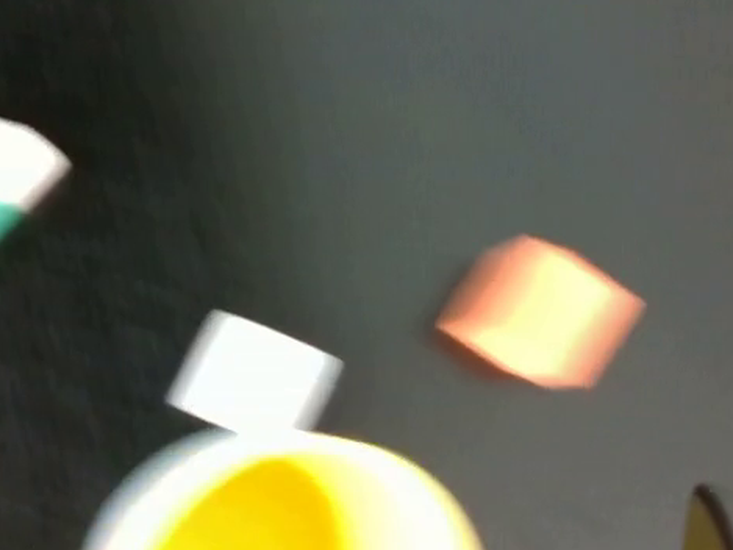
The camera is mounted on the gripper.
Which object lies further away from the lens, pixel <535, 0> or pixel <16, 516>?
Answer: Pixel <535, 0>.
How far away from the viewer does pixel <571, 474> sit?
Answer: 0.416 m.
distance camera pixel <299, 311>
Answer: 0.377 m.
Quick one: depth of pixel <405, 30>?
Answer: 0.402 m.
